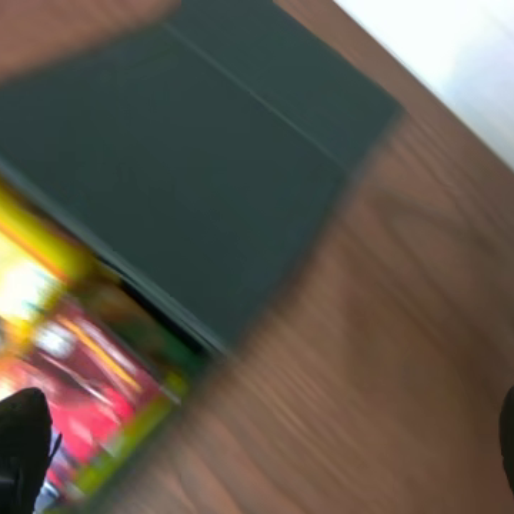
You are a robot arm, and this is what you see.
> Give me the side offset to the box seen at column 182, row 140, measured from the fingertips. In inches, please.
2.3 in left or so.
> how far do the fingers have to go forward to get to the box
In inches, please.
About 9.2 in, forward only.
> Measure how far the box sits above or below the gripper's centerline in the wrist view. In inches, please.
0.5 in up.
